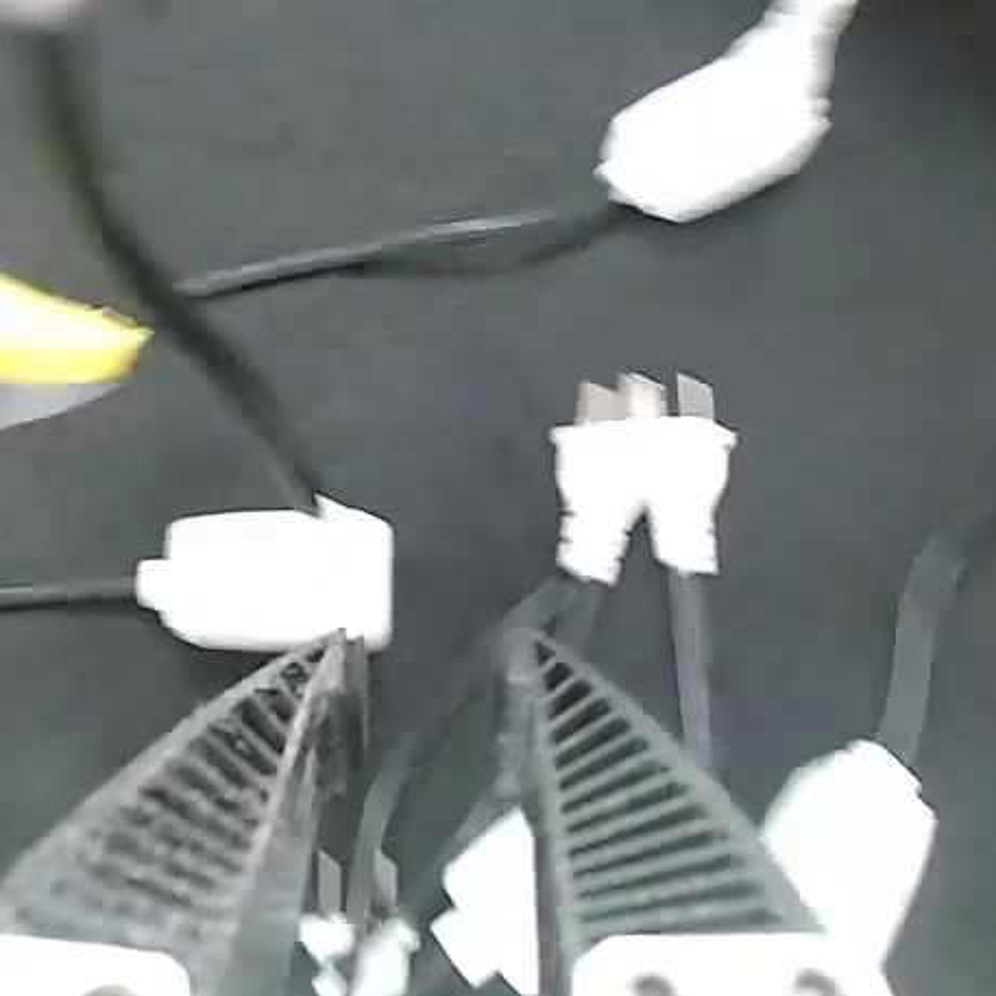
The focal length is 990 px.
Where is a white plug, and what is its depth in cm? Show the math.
Position in the image: (641, 469)
Opposite edges: (559, 482), (726, 473)
Span in the image = sqrt((726 - 559)^2 + (482 - 473)^2) = 167 px
Physical span ≈ 4.4 cm
Depth = focal length * physical span / span in the image = 990 * 4.4 / 167 = 26.1 cm
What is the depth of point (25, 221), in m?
0.271
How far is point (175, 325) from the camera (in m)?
0.264
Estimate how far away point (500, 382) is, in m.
0.263
